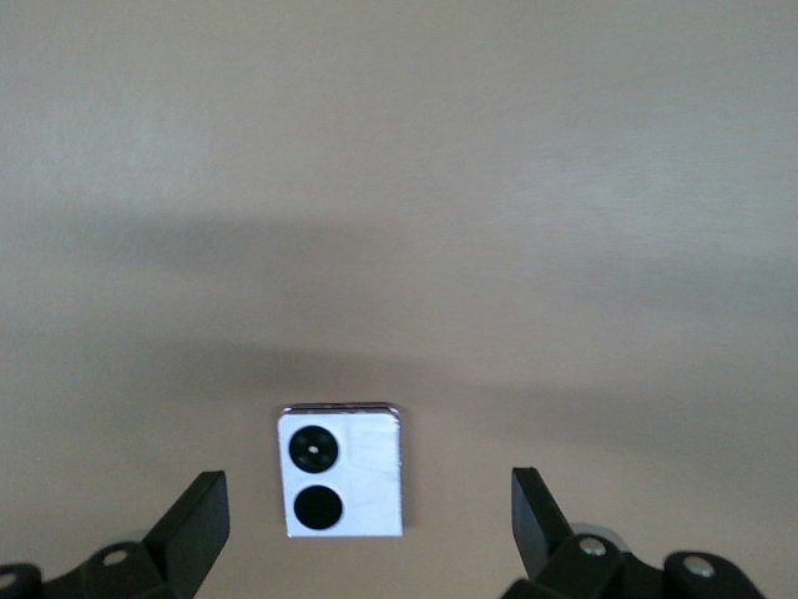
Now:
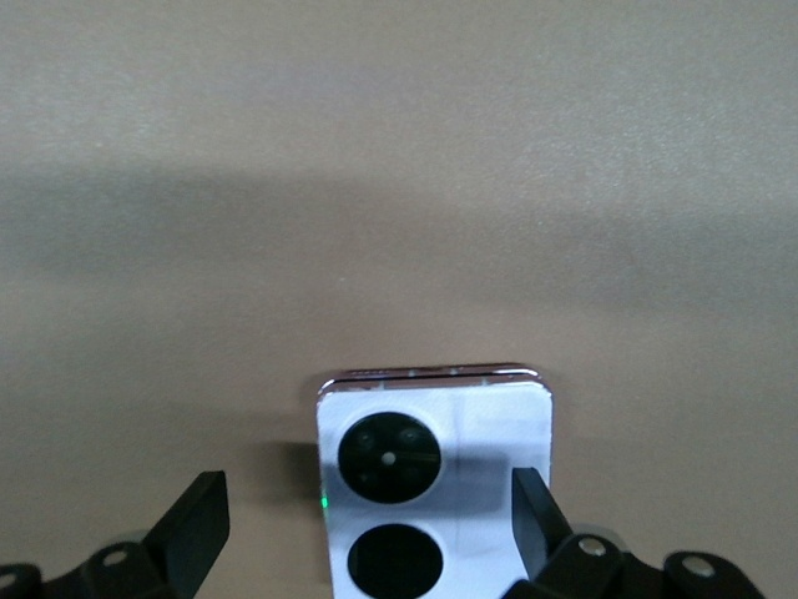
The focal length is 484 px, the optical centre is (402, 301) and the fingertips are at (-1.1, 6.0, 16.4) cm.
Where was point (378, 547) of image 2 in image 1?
[310, 497]
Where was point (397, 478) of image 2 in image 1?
[318, 460]
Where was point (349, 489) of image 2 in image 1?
[294, 465]
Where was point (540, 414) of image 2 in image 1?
[390, 429]
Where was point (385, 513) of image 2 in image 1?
[313, 479]
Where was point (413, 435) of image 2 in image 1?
[325, 438]
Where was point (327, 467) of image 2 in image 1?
[282, 452]
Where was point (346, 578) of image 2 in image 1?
[293, 514]
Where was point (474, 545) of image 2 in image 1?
[360, 499]
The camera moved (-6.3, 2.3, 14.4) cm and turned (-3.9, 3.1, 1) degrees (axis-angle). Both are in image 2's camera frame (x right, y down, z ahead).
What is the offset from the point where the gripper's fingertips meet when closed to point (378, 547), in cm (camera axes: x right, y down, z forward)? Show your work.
Same point in image 1: (310, 497)
Lens distortion: small
Corrected for the turn = (310, 497) rotated by (3.9, -3.1, -1) degrees = (288, 463)
Parallax in x = 288 - 378 = -90 px
Pixels from centre = 288 - 402 = -114 px
Depth = (focal length * move right - pixels from centre * move ahead) / parallax = (484 * (-6.3) - (-114) * 14.4) / (-90) = (-3049.2 - (-1641.6)) / (-90) = -1407.6 / (-90) = 15.6 cm
Right of the camera = (x - centre x) * depth / focal length = (378 - 402) * 15.6 / 484 = -0.8 cm
Down from the camera = (y - centre y) * depth / focal length = (547 - 301) * 15.6 / 484 = 7.9 cm
Offset = (right, down, depth) - fingertips = (-0.8, 7.9, 15.6) - (-1.1, 6.0, 16.4) = (0.3, 1.9, -0.8) cm
Between the fingers? no
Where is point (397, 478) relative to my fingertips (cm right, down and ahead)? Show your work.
Same point in image 1: (318, 460)
Lens distortion: small
Corrected for the turn = (318, 460) rotated by (3.9, -3.1, -1) degrees = (295, 427)
Parallax in x = 295 - 397 = -102 px
Pixels from centre = 295 - 402 = -107 px
Depth = (focal length * move right - pixels from centre * move ahead) / parallax = (484 * (-6.3) - (-107) * 14.4) / (-102) = (-3049.2 - (-1540.8)) / (-102) = -1508.4 / (-102) = 14.8 cm
Right of the camera = (x - centre x) * depth / focal length = (397 - 402) * 14.8 / 484 = -0.2 cm
Down from the camera = (y - centre y) * depth / focal length = (478 - 301) * 14.8 / 484 = 5.4 cm
Offset = (right, down, depth) - fingertips = (-0.2, 5.4, 14.8) - (-1.1, 6.0, 16.4) = (0.9, -0.6, -1.6) cm
Between the fingers? yes
